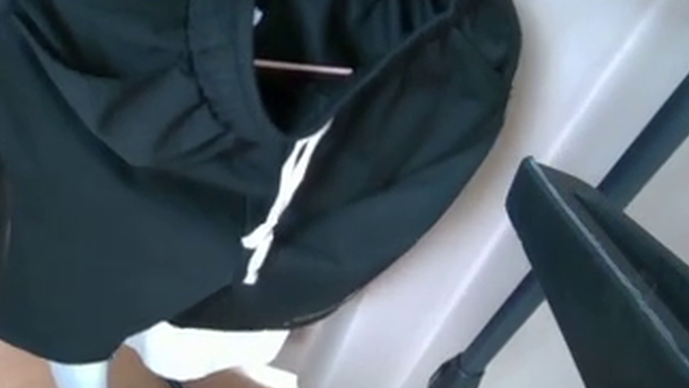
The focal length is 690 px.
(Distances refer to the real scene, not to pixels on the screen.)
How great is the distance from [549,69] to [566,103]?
40 millimetres

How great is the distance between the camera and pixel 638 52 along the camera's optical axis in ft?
2.285

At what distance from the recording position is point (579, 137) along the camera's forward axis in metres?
0.778

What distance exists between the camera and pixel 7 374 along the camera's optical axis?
4.232ft

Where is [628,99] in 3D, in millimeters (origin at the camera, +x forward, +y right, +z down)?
(724, 266, -90)

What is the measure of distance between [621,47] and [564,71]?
0.064 m

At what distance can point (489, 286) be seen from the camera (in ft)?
3.094

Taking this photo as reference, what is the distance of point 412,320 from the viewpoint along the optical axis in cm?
109.0

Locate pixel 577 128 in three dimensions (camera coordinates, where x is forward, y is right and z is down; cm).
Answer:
(77.6, 23.6, -6.7)

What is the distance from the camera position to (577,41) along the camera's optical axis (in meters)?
0.734

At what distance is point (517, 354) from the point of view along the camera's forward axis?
3.208 feet

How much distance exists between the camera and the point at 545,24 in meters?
0.747

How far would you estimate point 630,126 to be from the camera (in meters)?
0.735

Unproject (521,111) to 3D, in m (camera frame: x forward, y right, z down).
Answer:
(0.810, 0.189, -0.090)
